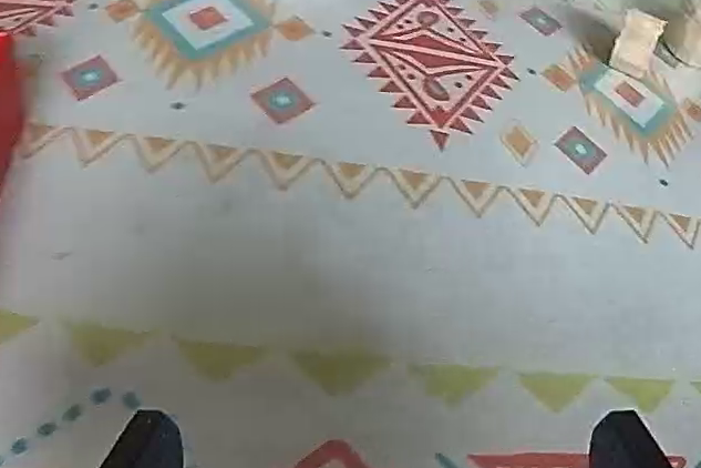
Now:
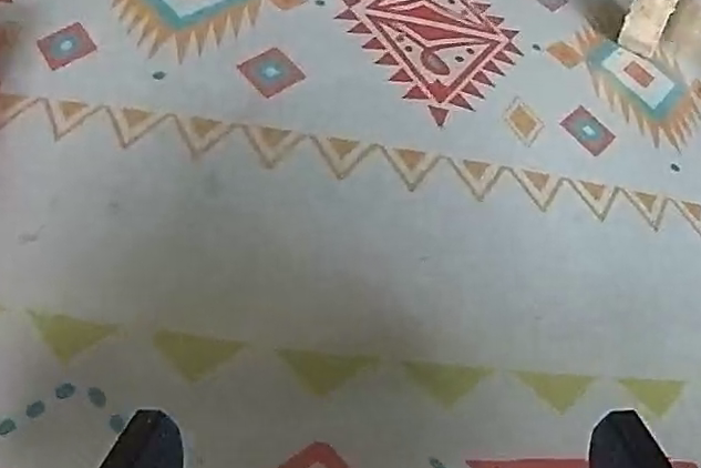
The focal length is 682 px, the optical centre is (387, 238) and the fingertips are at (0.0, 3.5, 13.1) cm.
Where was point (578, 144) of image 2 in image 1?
[571, 162]
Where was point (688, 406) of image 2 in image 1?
[676, 403]
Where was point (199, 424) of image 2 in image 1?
[222, 423]
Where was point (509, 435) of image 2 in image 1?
[509, 431]
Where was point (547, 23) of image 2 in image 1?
[542, 48]
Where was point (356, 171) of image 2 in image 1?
[363, 191]
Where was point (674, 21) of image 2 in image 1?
[664, 41]
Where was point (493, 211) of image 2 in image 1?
[491, 226]
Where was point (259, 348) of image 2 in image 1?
[277, 354]
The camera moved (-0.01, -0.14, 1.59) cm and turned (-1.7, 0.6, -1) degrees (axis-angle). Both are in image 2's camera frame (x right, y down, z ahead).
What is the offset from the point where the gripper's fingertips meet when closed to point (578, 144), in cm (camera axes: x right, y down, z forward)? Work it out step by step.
Same point in image 1: (571, 162)
Lens distortion: small
Without the rotation = (571, 162) rotated by (1.7, -0.6, 1) degrees = (565, 145)
Parallax in x = 565 − 578 = -13 px
Pixels from centre = 565 − 387 = 178 px
Depth = (focal length × move right − pixels from centre × move ahead) ÷ parallax = (682 × (-0.01) − 178 × 1.59) ÷ (-13) = (-6.82 − 283.02) ÷ (-13) = -289.84 ÷ (-13) = 22.3 cm
Right of the camera ≈ 6.4 cm
Down from the camera ≈ -3.2 cm
Offset = (right, down, depth) − fingertips = (6.4, -3.2, 22.3) − (0.0, 3.5, 13.1) = (6.4, -6.7, 9.2) cm
Between the fingers? no
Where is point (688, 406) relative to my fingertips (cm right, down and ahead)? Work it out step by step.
Same point in image 1: (676, 403)
Lens distortion: large, but it mostly cancels out here
Without the rotation = (676, 403) rotated by (1.7, -0.6, 1) degrees = (663, 386)
Parallax in x = 663 − 688 = -25 px
Pixels from centre = 663 − 387 = 276 px
Depth = (focal length × move right − pixels from centre × move ahead) ÷ parallax = (682 × (-0.01) − 276 × 1.59) ÷ (-25) = (-6.82 − 438.84) ÷ (-25) = -445.66 ÷ (-25) = 17.8 cm
Right of the camera ≈ 8.6 cm
Down from the camera ≈ 4.8 cm
Offset = (right, down, depth) − fingertips = (8.6, 4.8, 17.8) − (0.0, 3.5, 13.1) = (8.6, 1.3, 4.7) cm
Between the fingers? no
